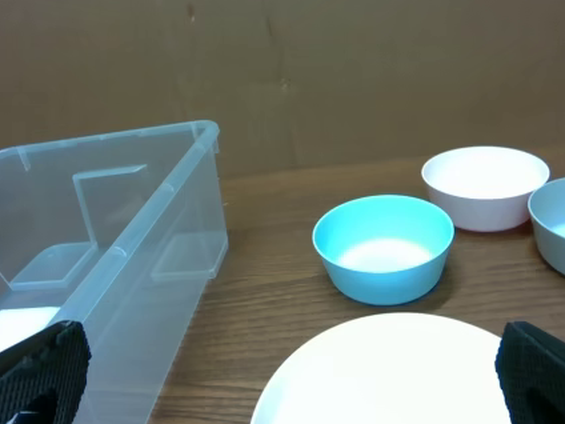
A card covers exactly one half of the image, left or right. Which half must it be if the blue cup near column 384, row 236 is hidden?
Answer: right
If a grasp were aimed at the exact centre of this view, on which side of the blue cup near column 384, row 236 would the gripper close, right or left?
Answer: left
